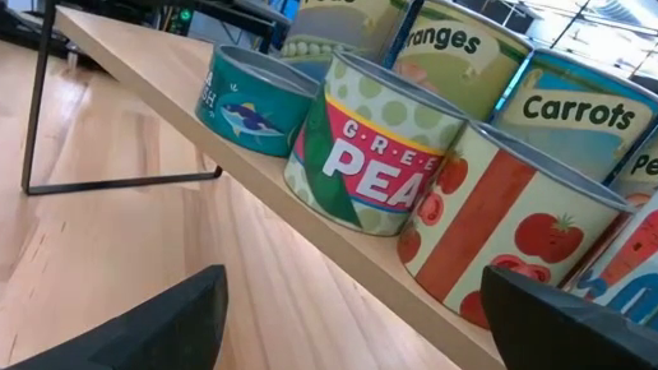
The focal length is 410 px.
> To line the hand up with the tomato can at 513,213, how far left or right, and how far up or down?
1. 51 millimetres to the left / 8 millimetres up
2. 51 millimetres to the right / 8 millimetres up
2. 51 millimetres to the right / 8 millimetres up
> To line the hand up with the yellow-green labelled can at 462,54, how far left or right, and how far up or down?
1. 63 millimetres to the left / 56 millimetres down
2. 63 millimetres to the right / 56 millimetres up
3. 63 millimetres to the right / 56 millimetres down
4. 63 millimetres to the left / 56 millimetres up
2. 63 millimetres to the right / 56 millimetres up
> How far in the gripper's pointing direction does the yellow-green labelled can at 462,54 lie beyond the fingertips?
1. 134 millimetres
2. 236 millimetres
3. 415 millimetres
1. 134 millimetres
